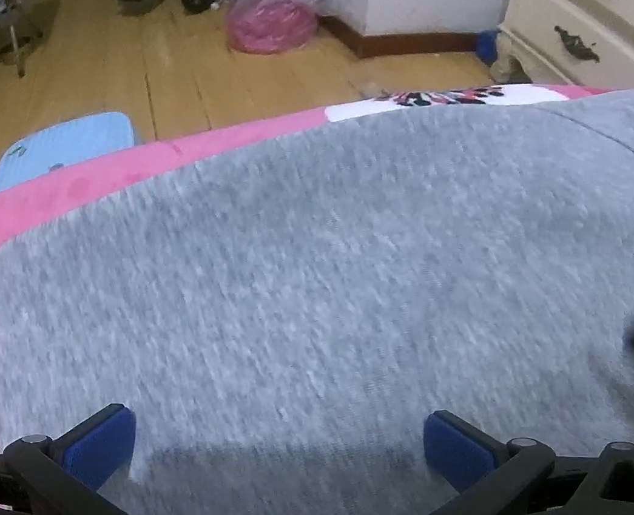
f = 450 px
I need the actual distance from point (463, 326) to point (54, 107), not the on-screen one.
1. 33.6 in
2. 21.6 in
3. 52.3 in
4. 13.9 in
3. 52.3 in

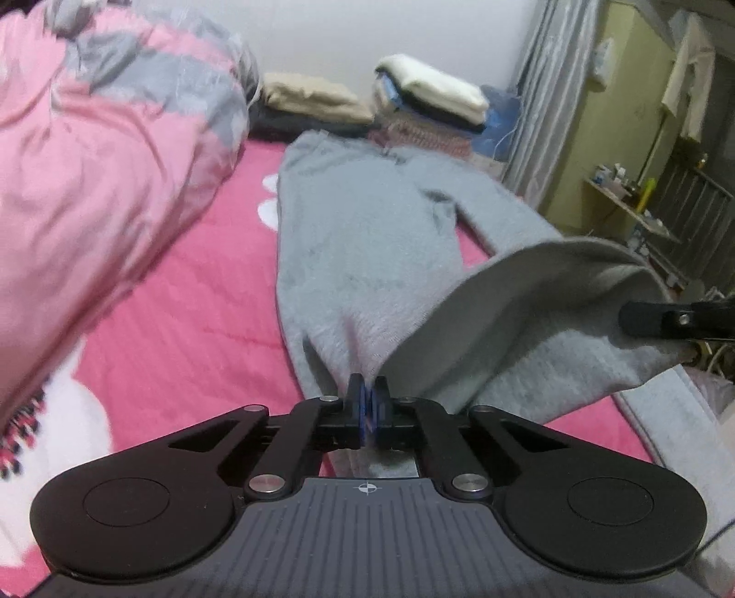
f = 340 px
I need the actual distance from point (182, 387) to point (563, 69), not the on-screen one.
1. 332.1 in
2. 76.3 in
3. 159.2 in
2. 76.3 in

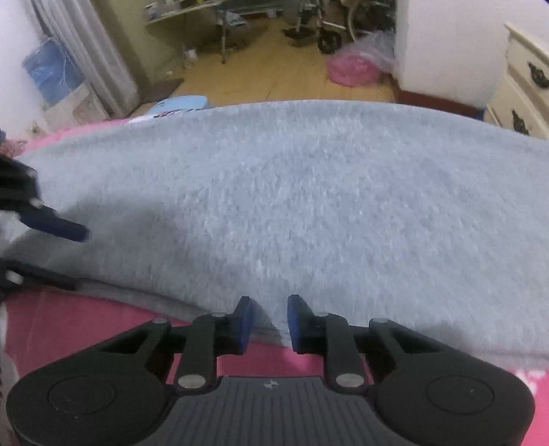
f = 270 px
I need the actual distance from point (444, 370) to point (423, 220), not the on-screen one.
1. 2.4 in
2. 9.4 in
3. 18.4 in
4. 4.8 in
4. 4.8 in

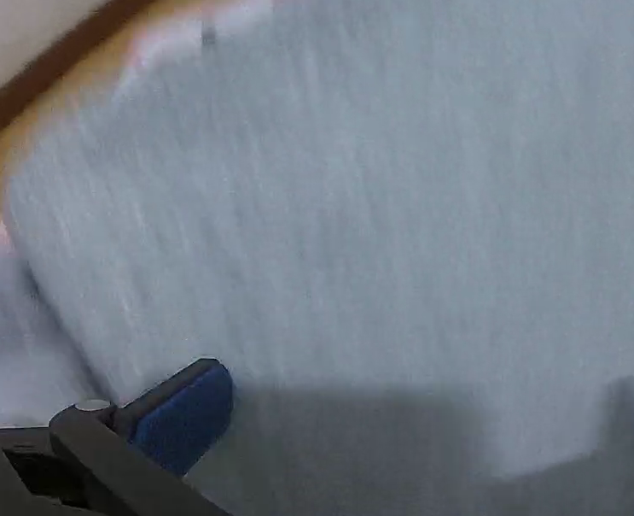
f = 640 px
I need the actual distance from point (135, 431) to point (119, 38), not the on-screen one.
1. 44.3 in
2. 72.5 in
1. 44.3 in

